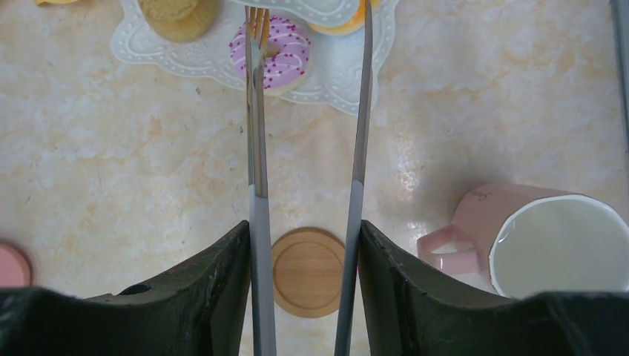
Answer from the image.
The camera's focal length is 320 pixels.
If the aim is to nudge the pale pinkish-white mug so it ends up further from the yellow-orange pastry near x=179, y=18, should the gripper contact the pale pinkish-white mug on its left or right side from the camera's perspective?
left
Is it false or true that the pale pinkish-white mug lies on the side of the yellow-orange pastry opposite the right?
false
Going from the top of the image toward the bottom, which do you get to later: the pale pinkish-white mug or the yellow-orange pastry?
the pale pinkish-white mug
